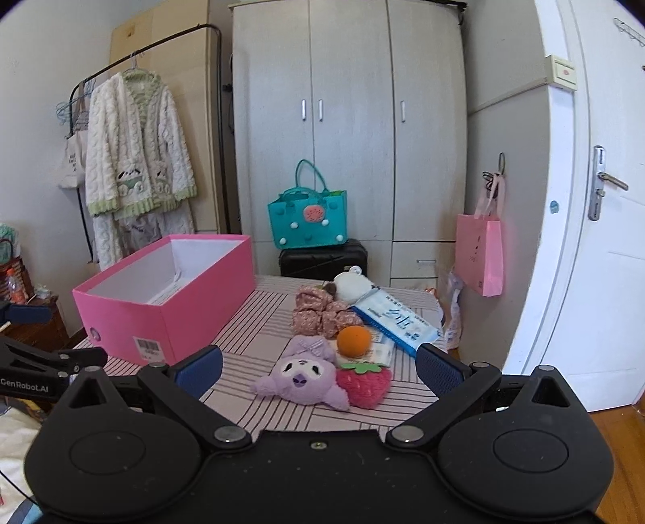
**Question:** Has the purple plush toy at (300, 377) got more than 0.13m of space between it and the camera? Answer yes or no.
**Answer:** yes

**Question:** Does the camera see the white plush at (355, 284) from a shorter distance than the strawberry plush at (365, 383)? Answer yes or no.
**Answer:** no

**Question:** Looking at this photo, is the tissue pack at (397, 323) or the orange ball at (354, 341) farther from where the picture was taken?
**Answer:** the tissue pack

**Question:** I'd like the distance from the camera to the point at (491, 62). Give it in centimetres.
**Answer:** 79cm

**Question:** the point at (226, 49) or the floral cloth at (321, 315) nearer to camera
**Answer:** the floral cloth at (321, 315)

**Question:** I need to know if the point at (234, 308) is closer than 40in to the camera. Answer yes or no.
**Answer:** yes

